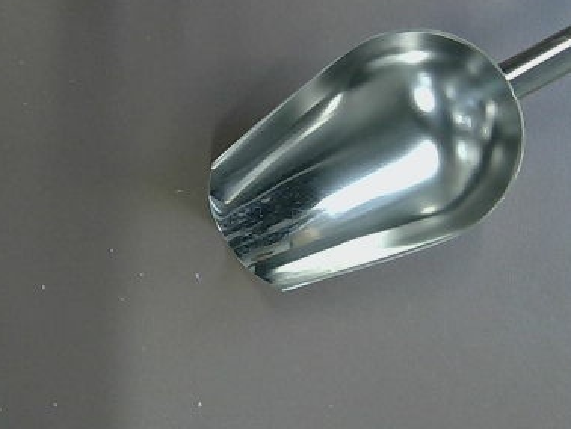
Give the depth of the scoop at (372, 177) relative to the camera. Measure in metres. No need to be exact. Depth: 0.33 m.
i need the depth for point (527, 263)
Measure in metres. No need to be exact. The camera is 0.36 m from point (527, 263).
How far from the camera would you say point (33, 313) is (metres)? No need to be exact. It's 0.34 m away.
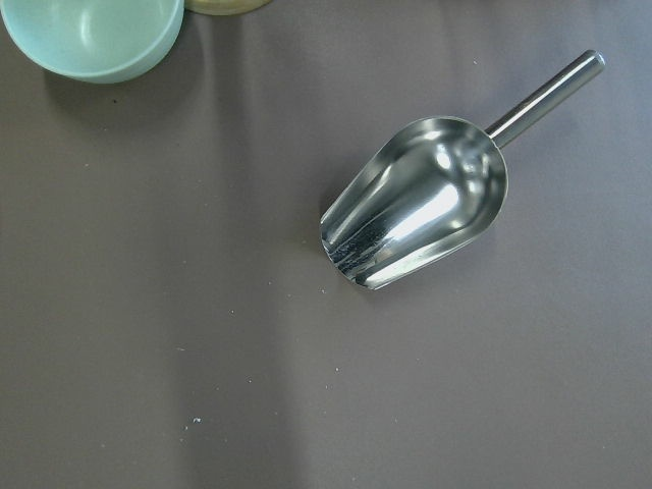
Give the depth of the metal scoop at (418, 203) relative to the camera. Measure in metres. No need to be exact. Depth: 0.36 m.
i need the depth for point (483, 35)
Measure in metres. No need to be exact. The camera is 0.39 m from point (483, 35).
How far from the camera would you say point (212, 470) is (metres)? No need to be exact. It's 0.38 m away.
